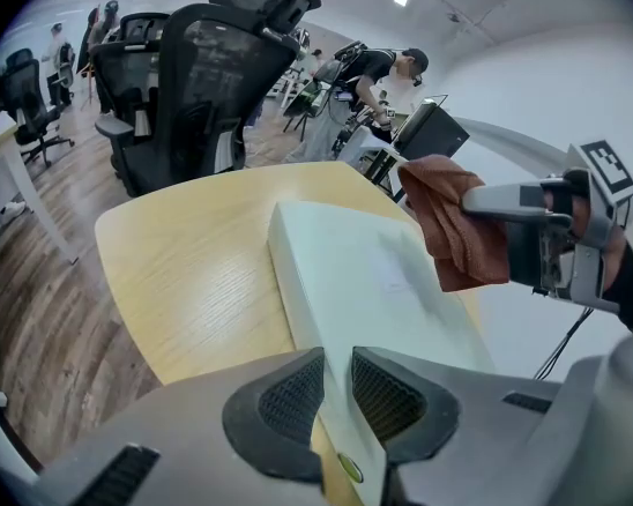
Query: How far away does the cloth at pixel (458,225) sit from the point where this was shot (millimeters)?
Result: 128 mm
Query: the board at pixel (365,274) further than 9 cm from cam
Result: Yep
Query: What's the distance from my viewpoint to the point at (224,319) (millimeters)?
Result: 140 mm
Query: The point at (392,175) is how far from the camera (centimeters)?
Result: 297.7 cm
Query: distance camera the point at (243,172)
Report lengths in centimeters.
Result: 27.9 cm
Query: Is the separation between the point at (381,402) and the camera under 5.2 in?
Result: Yep
